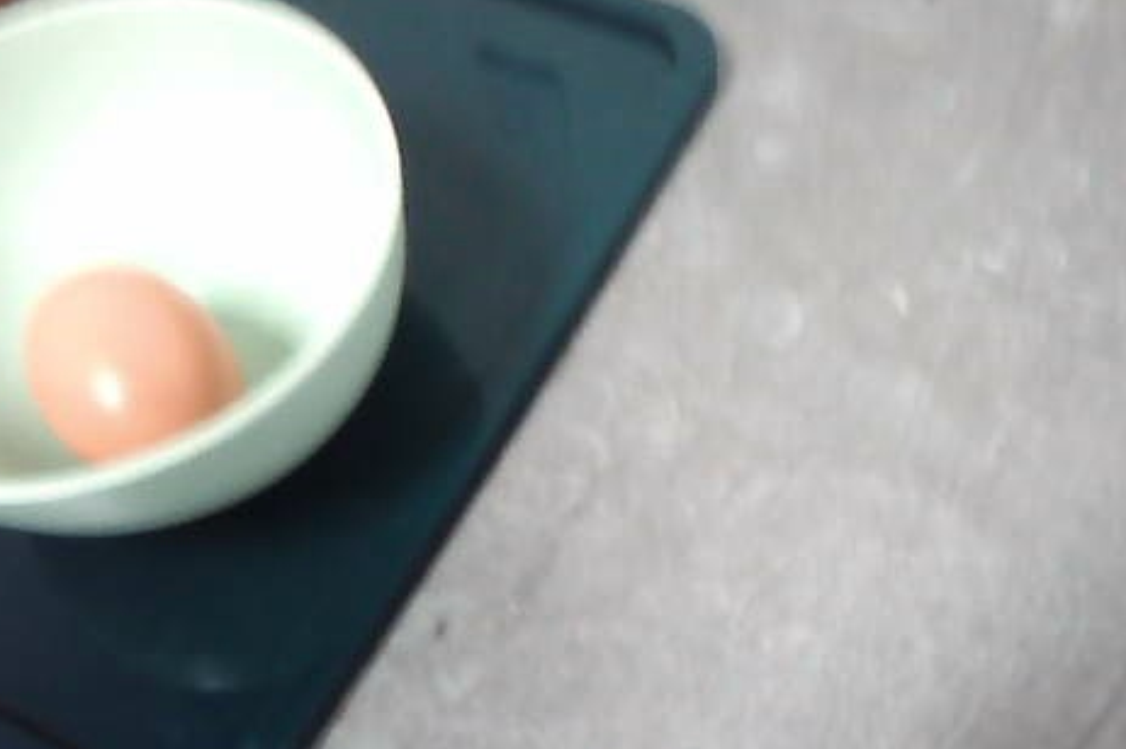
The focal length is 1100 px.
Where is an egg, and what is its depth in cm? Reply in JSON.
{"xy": [132, 358], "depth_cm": 23.3}
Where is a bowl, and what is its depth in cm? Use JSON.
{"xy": [319, 224], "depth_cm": 26.8}
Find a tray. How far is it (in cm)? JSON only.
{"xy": [553, 151], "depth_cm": 30.7}
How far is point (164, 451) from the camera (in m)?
0.201
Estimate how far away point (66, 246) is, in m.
0.270
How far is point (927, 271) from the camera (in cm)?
29.0
